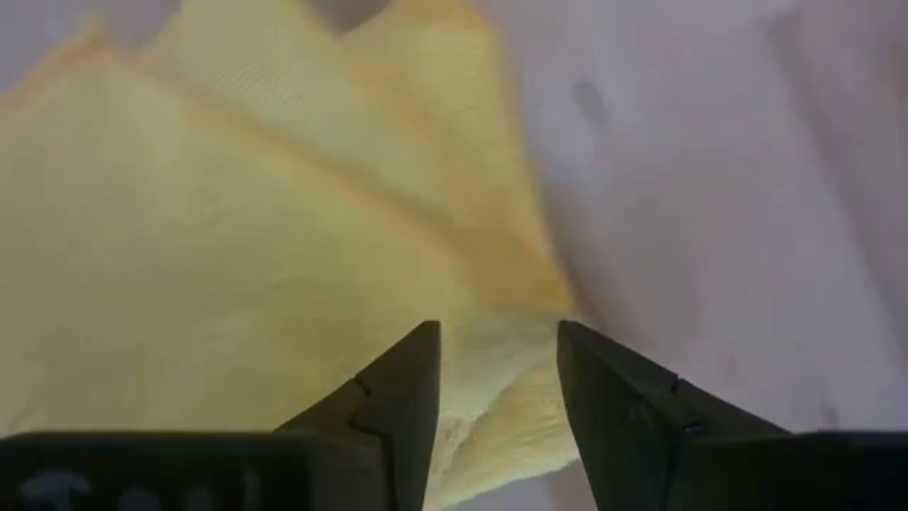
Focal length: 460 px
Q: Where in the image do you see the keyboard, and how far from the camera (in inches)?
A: no keyboard in this image
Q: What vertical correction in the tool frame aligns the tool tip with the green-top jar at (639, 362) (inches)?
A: can't see any green-top jar
